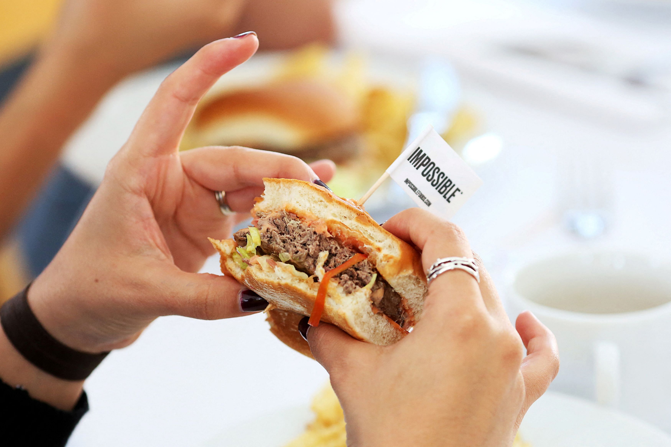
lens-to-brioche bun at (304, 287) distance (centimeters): 30.8
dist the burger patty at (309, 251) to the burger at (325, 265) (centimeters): 1.0
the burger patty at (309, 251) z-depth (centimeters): 31.8
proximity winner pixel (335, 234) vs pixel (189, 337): pixel (335, 234)
